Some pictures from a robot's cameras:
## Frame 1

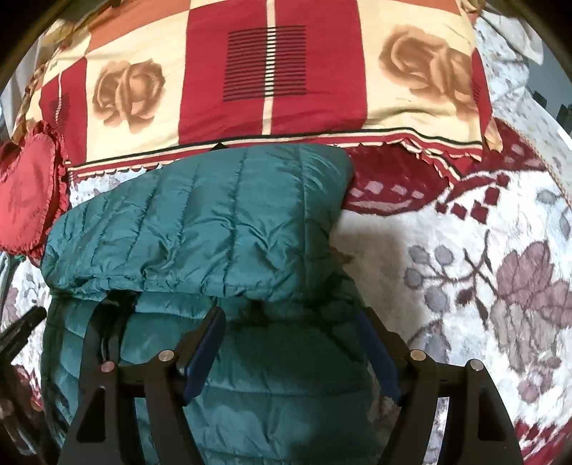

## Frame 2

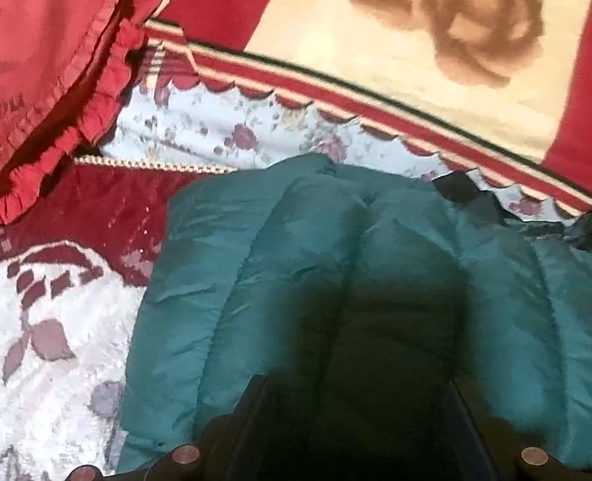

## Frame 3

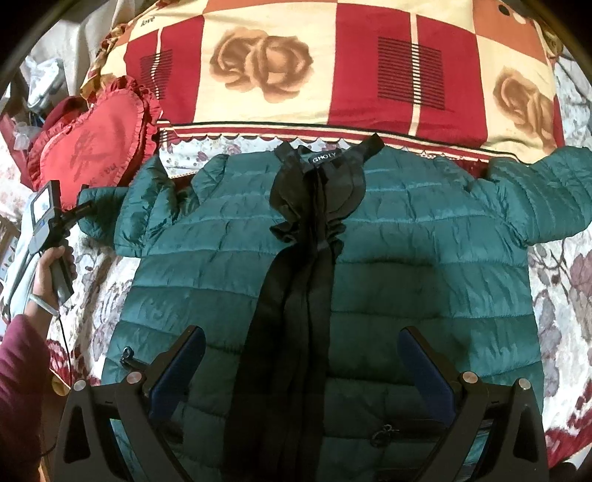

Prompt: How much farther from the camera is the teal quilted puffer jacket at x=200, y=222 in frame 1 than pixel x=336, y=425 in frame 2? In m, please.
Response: 0.042 metres.

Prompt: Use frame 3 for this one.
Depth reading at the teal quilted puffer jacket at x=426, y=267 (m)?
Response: 0.170 metres.

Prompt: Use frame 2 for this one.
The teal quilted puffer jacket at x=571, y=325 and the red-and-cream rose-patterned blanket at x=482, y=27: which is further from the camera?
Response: The red-and-cream rose-patterned blanket.

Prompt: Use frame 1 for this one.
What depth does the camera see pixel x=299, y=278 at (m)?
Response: 0.139 metres.

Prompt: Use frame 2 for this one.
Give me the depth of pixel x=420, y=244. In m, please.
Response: 0.168 metres.

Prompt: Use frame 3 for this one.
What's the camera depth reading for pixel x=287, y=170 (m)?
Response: 0.294 metres.

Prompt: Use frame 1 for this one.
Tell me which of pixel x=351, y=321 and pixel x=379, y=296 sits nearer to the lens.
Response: Pixel x=351, y=321.

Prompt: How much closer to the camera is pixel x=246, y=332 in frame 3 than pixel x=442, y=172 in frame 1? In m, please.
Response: 0.066 metres.

